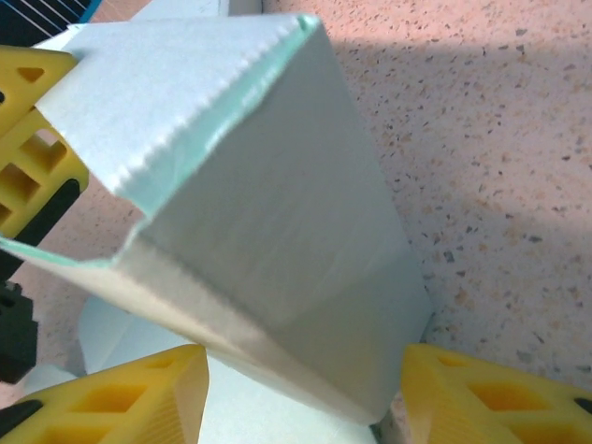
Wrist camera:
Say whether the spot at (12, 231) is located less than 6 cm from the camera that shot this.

No

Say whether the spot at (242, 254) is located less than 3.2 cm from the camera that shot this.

No

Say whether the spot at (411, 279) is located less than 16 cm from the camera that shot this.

Yes

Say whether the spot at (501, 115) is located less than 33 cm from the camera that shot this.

Yes

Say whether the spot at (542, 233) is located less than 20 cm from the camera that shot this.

Yes

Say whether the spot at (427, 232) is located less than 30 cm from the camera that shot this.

Yes

